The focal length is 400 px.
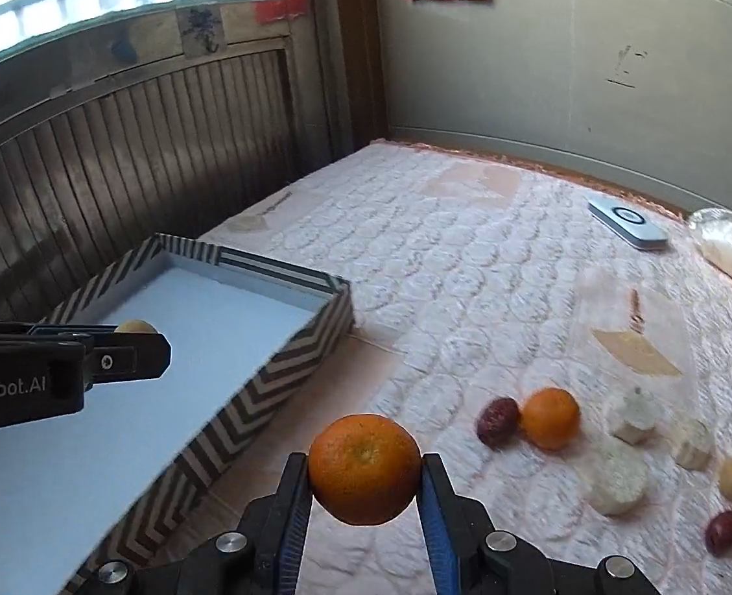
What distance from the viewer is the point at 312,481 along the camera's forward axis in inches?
4.08

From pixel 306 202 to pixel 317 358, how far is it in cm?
27.3

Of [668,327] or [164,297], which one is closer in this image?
[668,327]

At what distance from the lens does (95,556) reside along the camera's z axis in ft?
0.373

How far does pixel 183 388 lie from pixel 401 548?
166 millimetres

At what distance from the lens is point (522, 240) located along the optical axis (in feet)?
1.179

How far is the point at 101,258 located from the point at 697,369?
0.612 metres

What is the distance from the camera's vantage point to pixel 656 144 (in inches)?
21.32

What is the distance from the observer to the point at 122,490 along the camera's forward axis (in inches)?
6.79

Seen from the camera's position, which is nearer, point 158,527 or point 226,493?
point 158,527

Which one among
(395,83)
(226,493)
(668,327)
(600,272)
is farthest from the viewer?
(395,83)

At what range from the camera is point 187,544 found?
15.1 centimetres

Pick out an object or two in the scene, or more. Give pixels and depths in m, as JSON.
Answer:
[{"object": "box", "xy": [263, 383], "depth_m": 0.195}, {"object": "dark red fruit", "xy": [497, 420], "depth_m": 0.186}, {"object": "wooden slatted wall", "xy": [93, 163], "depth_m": 0.376}]

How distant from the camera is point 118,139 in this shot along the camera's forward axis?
1.302 feet

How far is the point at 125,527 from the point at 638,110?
0.835 meters

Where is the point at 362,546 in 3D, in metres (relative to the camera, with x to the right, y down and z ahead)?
(-0.001, 0.108, 0.150)

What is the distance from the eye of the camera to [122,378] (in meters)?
0.131

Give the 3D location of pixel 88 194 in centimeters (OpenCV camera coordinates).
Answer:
(-32.3, -13.7, 38.1)
